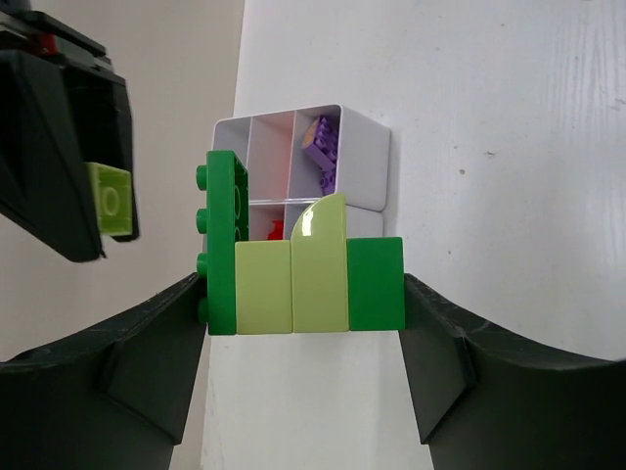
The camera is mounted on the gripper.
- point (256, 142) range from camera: 0.41 m
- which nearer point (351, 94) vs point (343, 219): Point (343, 219)
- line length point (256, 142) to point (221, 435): 0.48 m
